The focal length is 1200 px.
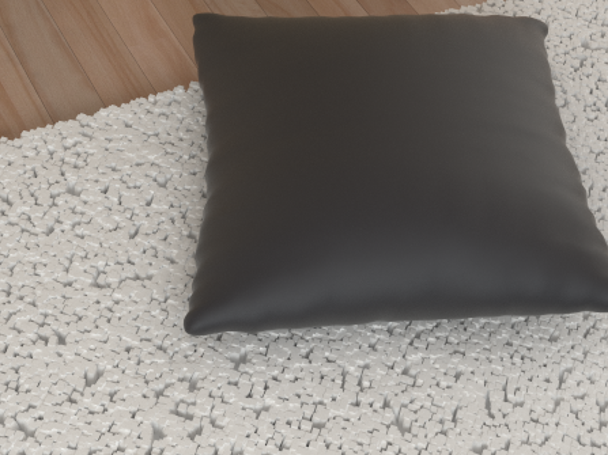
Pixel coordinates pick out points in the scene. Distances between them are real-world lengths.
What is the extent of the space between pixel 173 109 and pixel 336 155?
380 mm

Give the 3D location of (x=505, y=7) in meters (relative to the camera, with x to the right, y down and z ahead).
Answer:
(0.36, -0.40, 2.12)

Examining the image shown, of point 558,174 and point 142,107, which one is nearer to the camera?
point 558,174

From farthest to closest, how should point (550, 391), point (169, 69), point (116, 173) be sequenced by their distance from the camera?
point (169, 69), point (116, 173), point (550, 391)

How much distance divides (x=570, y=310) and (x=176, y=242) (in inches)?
21.8

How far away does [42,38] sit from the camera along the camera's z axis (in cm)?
202

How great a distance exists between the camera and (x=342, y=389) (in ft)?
5.14

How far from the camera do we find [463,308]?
1.57m

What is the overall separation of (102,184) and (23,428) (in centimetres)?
39

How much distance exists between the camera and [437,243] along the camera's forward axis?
1543 millimetres

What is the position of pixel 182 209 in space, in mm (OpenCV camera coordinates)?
(-173, -27, 1747)

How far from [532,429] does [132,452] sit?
0.50 meters

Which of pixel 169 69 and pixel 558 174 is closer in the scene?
pixel 558 174

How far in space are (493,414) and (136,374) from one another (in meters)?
0.46

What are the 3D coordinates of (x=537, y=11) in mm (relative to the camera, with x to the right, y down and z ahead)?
(425, -392, 2130)

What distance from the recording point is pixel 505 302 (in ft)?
5.10

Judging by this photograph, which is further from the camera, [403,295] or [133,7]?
[133,7]

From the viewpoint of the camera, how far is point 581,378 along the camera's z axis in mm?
1605

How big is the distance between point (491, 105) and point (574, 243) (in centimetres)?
24

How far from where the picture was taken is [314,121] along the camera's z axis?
1.66 metres

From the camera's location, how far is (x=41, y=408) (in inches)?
59.8

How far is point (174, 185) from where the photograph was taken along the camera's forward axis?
5.84ft

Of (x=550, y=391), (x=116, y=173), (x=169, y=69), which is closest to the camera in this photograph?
(x=550, y=391)
